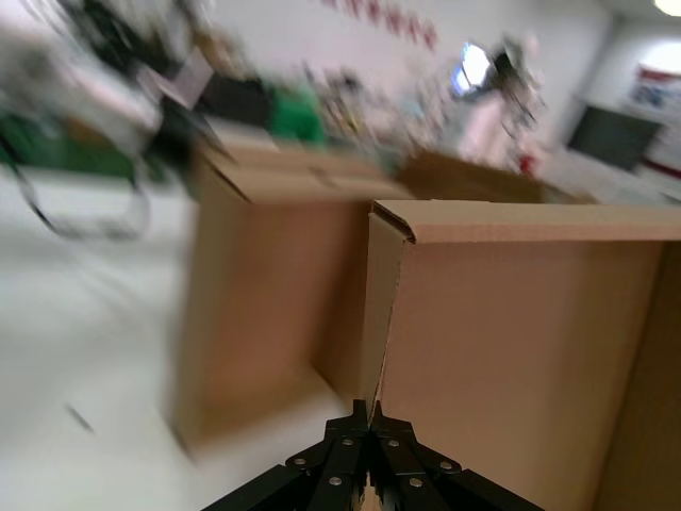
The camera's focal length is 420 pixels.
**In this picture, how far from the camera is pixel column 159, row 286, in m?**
approx. 0.571m

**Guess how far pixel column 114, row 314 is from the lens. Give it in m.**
approx. 0.489m

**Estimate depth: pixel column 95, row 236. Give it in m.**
approx. 0.637m

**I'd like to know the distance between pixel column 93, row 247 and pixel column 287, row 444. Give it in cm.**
approx. 42.3cm

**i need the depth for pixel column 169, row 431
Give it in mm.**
approx. 367mm

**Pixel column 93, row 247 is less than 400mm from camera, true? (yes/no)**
no

